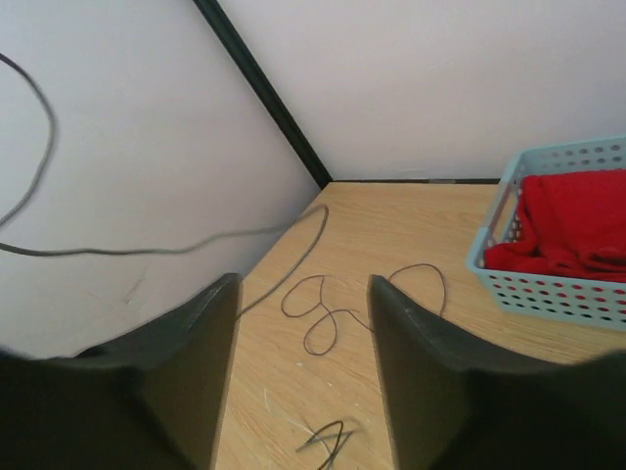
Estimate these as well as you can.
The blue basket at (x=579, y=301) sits 0.32m from the gripper's fingertips.
